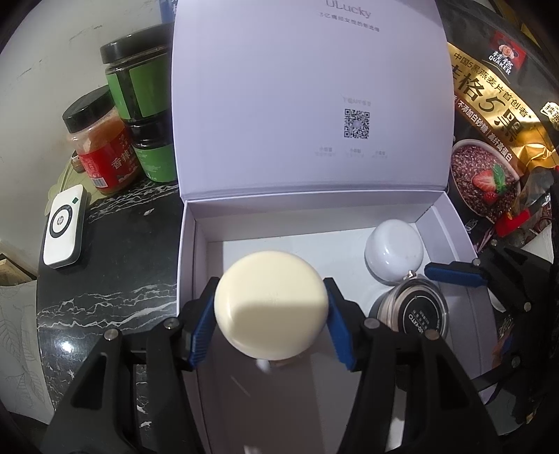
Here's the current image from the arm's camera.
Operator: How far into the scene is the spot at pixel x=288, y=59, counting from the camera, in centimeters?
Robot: 9.7 cm from the camera.
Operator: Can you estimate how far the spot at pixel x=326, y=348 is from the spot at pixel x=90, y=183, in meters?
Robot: I'd say 0.313 m.
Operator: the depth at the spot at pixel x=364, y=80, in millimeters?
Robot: Estimated at 106 mm.
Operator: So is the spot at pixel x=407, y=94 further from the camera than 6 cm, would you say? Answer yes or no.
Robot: yes
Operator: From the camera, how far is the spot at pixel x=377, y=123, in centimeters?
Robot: 12.0 cm from the camera.
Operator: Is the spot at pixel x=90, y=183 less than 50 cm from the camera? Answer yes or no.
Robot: yes
